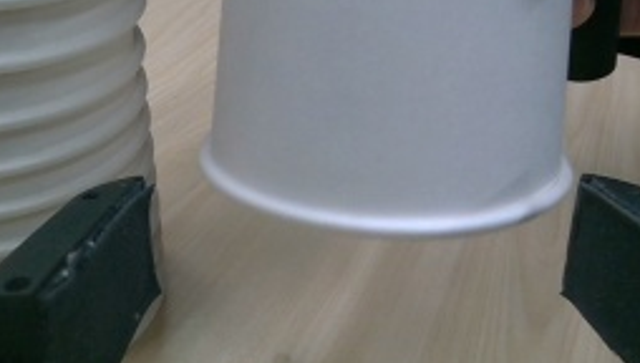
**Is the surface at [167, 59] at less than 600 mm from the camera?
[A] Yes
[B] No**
A

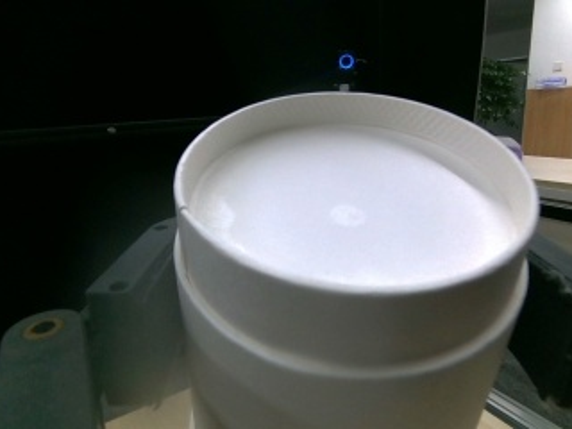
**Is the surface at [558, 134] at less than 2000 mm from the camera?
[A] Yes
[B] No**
B

